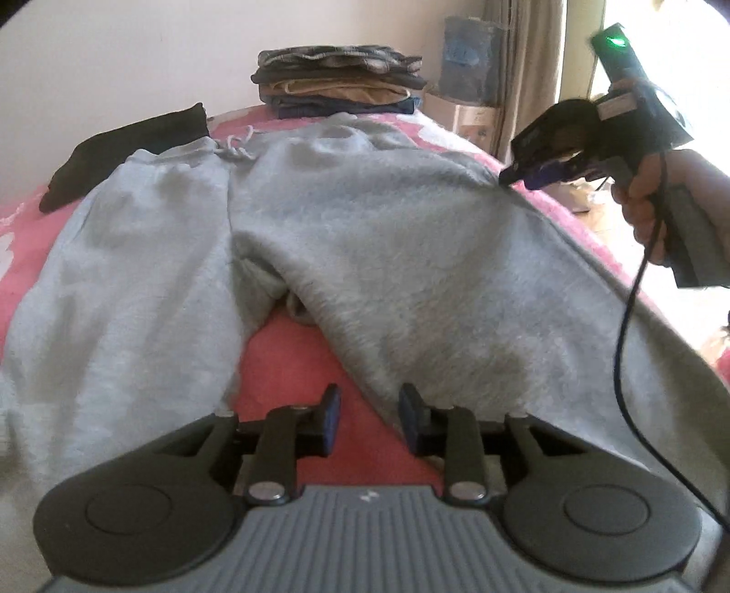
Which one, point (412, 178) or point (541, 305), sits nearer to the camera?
point (541, 305)

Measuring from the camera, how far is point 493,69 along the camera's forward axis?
107.3 centimetres

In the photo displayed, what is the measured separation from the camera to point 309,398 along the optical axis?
6.68 inches

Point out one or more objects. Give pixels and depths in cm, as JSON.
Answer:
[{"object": "grey sweatpants", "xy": [402, 256], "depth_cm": 22.4}, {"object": "black garment", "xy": [124, 144], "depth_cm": 40.2}, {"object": "pink blanket", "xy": [292, 361], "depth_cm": 18.4}]

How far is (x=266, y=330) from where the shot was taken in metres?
0.197

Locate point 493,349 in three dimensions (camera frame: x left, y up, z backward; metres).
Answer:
(-0.068, -0.017, -0.176)

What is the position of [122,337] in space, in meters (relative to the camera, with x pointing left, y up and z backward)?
(0.117, -0.009, -0.135)

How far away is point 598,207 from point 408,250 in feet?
5.675

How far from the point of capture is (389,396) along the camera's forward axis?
0.161 metres

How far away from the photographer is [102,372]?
0.118m

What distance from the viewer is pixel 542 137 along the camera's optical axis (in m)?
0.184

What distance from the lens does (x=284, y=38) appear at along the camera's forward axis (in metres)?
0.979

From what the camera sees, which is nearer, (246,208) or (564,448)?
(564,448)

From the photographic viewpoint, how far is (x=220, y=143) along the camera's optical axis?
0.357 metres

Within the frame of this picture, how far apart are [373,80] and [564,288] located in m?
0.433

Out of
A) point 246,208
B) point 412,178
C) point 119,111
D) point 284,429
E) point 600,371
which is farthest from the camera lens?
point 119,111

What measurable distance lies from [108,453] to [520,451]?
13.9 centimetres

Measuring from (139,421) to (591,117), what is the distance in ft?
0.922
